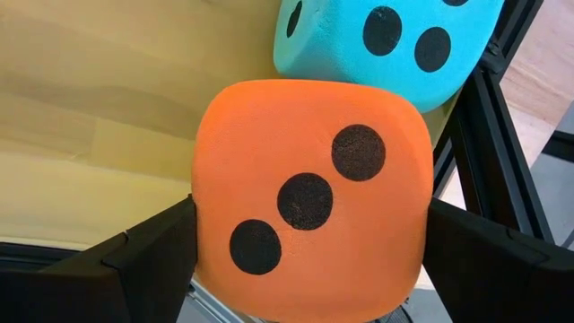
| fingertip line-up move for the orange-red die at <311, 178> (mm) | left by 3, then up by 18 |
